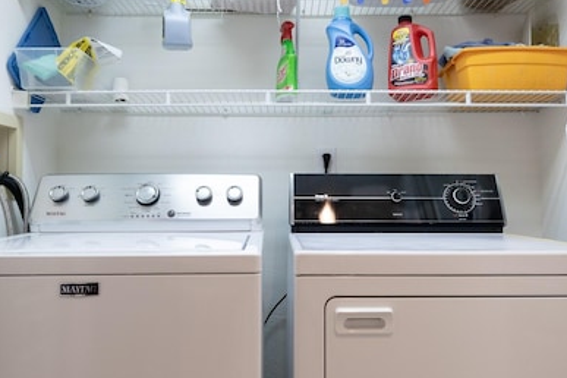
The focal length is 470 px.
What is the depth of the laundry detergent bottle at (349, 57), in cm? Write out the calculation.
Edge pixels: (347, 4), (347, 99)
Physical span: about 33.1 cm
Apparent span = 99 - 4 = 95 px
Distance from the camera = focal length * physical span / apparent span = 470 * 33.1 / 95 = 163.8 cm
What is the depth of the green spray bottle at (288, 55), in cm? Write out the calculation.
Edge pixels: (287, 19), (287, 101)
Physical span: about 29.6 cm
Apparent span = 101 - 19 = 82 px
Distance from the camera = focal length * physical span / apparent span = 470 * 29.6 / 82 = 169.7 cm
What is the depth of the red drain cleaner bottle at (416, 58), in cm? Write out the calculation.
Edge pixels: (409, 15), (409, 101)
Physical span: about 30.8 cm
Apparent span = 101 - 15 = 86 px
Distance from the camera = focal length * physical span / apparent span = 470 * 30.8 / 86 = 168.3 cm
